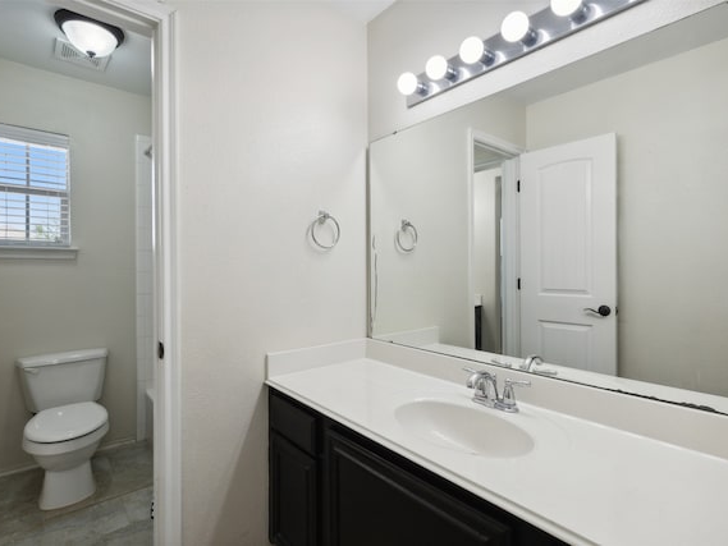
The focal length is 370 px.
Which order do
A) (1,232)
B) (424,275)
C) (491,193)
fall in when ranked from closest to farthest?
(491,193), (424,275), (1,232)

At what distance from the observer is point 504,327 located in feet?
4.39

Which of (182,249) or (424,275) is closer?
(182,249)

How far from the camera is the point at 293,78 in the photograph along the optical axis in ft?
5.06

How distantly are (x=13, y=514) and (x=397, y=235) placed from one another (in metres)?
2.33

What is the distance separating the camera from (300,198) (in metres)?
1.56

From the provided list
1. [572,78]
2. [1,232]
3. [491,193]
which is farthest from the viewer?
[1,232]

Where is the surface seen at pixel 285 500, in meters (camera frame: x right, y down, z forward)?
(-0.29, 0.84, 1.37)

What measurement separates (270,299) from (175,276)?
364mm

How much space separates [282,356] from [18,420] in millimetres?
1913

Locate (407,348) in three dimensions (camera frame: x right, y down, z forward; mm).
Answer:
(183, 323, 1596)

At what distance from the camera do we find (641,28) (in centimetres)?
102

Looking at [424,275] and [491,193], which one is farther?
[424,275]

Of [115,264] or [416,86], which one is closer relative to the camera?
[416,86]

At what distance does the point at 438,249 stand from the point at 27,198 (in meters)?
2.44

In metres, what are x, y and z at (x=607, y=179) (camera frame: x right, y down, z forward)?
(0.69, -0.27, 1.08)

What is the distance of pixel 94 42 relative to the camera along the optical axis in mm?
1761

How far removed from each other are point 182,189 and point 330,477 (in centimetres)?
107

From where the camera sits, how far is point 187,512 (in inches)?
50.9

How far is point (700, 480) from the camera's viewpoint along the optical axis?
2.59 feet

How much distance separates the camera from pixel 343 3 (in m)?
1.65

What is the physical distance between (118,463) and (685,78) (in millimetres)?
3159

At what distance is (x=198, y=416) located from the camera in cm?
132
